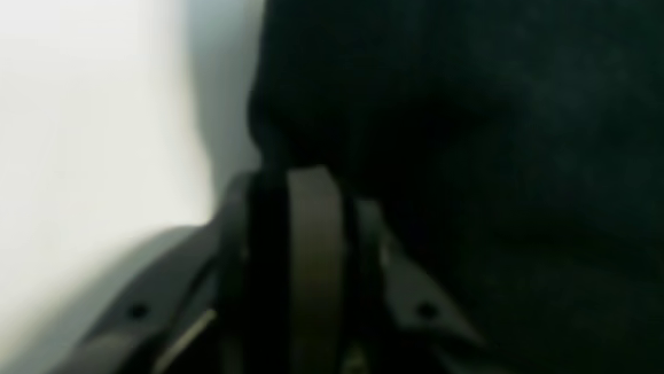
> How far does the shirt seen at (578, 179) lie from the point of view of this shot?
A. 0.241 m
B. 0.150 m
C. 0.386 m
B
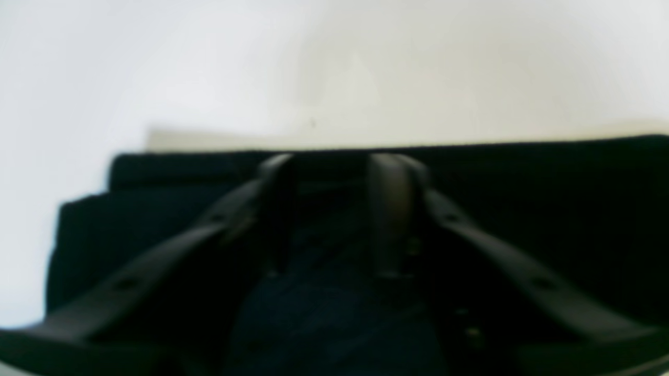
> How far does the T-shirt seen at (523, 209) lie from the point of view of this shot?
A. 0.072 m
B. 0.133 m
B
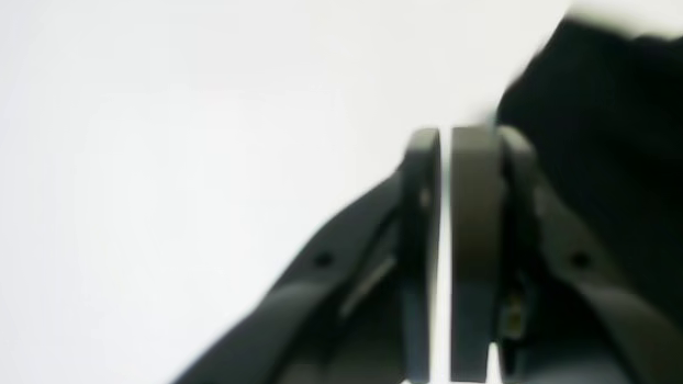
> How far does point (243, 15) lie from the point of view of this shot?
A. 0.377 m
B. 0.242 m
B
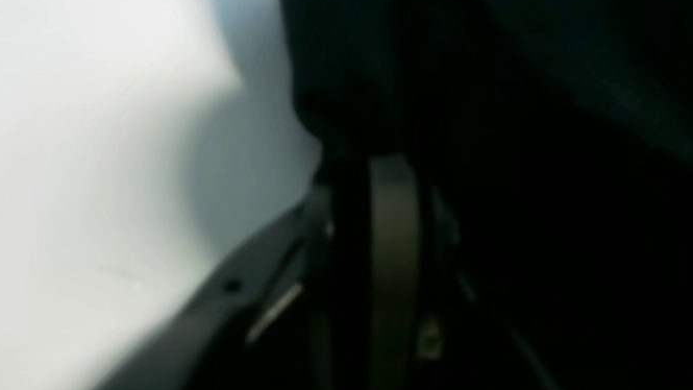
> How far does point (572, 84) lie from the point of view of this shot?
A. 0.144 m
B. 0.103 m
B
